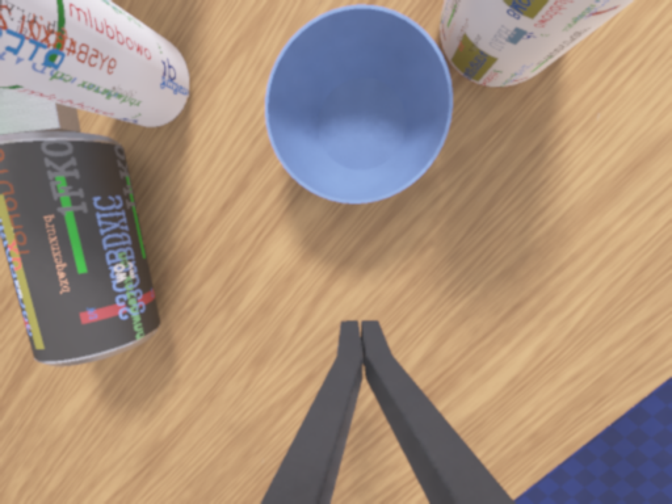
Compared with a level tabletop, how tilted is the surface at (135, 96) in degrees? 90
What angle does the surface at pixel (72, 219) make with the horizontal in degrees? 43
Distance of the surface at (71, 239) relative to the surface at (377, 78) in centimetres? 19
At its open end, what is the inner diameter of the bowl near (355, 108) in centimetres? 9
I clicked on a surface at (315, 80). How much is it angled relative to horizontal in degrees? 56
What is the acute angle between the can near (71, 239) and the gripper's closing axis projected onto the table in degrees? 84
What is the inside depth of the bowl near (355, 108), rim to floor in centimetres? 4
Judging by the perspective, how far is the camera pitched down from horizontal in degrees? 77
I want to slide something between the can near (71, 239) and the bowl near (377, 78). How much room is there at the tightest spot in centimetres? 9
